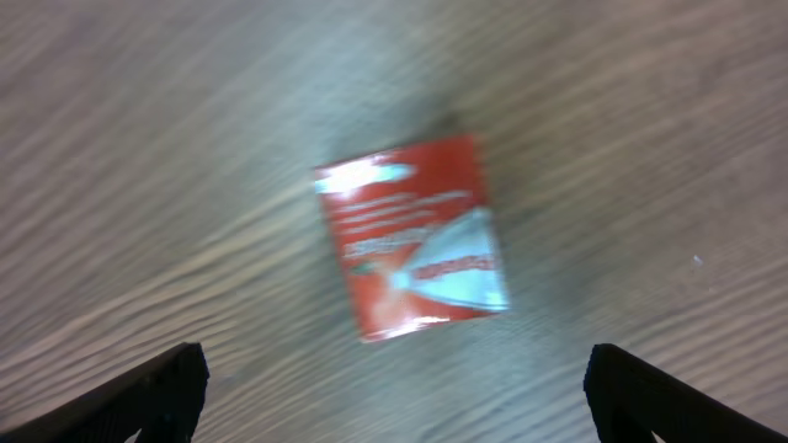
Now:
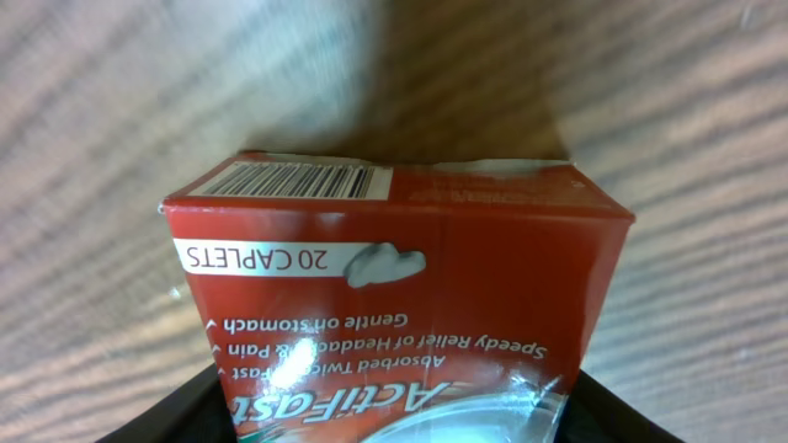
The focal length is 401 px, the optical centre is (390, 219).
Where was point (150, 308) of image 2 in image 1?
[201, 243]
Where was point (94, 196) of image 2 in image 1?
[184, 183]
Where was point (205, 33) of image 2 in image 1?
[239, 112]
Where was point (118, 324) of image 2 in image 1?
[183, 255]
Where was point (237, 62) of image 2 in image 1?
[250, 122]
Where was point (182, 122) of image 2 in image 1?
[227, 147]
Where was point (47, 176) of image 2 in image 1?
[165, 174]
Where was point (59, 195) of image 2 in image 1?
[168, 183]
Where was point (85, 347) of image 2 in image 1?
[162, 272]
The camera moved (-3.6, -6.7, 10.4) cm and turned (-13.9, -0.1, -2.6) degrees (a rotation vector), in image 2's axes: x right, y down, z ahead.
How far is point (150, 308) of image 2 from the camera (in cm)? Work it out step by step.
In image 1: (201, 243)
Lens distortion: small
With the camera's turn undone = (201, 243) rotated by (13.9, 0.1, 2.6) degrees = (200, 136)
Shift in y = 136 - 308 = -172 px
Pixels from centre = 136 - 219 = -83 px
Depth = (focal length * move down - pixels from centre * move ahead) / shift = (401 * (-6.7) - (-83) * 10.4) / (-172) = (-2686.7 - (-863.2)) / (-172) = -1823.5 / (-172) = 10.6 cm
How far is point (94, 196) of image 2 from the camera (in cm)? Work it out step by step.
In image 1: (184, 183)
Lens distortion: small
With the camera's turn undone = (184, 183) rotated by (13.9, 0.1, 2.6) degrees = (177, 71)
Shift in y = 71 - 196 = -125 px
Pixels from centre = 71 - 219 = -148 px
Depth = (focal length * move down - pixels from centre * move ahead) / shift = (401 * (-6.7) - (-148) * 10.4) / (-125) = (-2686.7 - (-1539.2)) / (-125) = -1147.5 / (-125) = 9.2 cm
